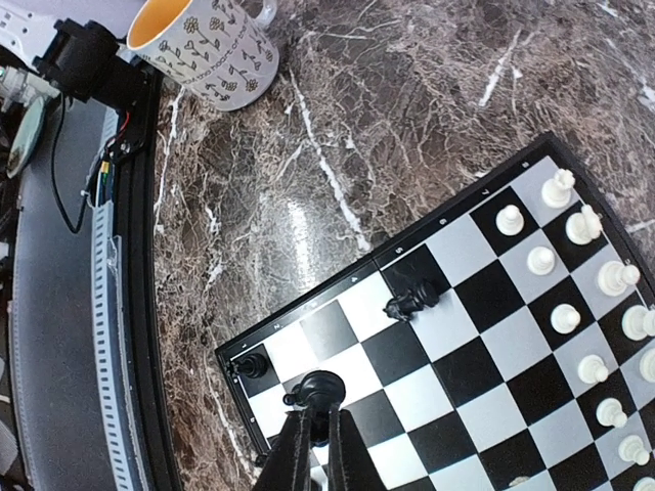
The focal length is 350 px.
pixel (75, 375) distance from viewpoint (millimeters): 368
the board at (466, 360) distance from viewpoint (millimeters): 179
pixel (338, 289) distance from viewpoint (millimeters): 221
